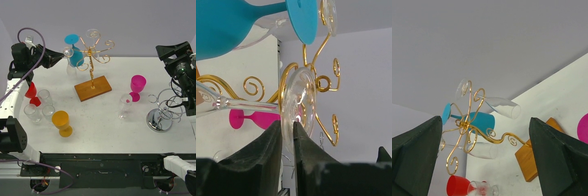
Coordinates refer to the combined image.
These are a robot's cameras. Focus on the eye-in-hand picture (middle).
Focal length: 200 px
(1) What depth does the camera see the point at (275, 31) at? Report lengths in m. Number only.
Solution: 0.879
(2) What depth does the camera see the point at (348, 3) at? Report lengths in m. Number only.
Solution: 0.648
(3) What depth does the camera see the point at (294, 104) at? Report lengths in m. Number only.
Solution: 0.150
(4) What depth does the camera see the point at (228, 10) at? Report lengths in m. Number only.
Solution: 0.194
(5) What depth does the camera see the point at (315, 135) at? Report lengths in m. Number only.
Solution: 0.950
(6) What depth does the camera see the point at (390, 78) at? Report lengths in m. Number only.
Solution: 0.852
